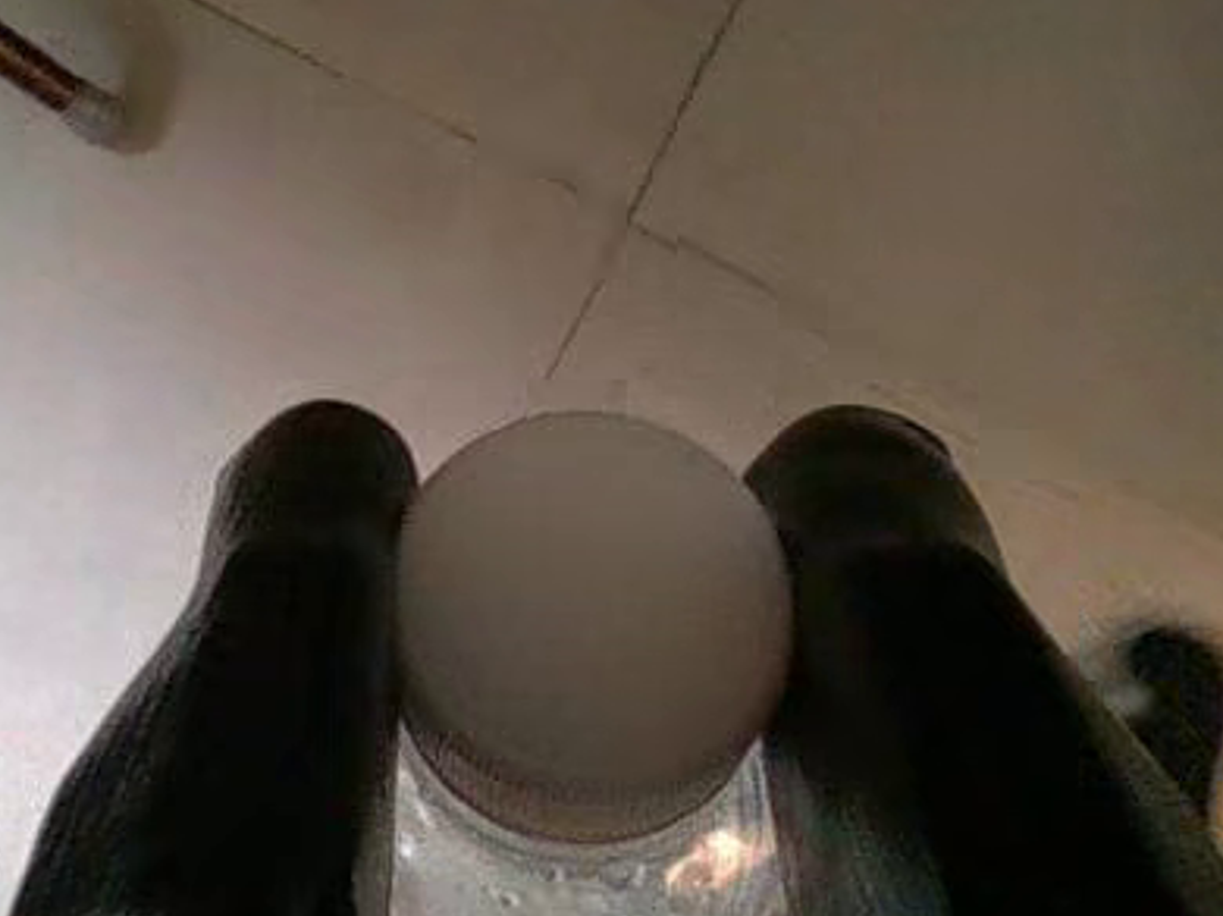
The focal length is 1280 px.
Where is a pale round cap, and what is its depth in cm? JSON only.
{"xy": [591, 569], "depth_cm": 8.4}
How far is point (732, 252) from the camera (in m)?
0.646
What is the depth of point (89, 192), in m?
0.641
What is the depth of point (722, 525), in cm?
8.7
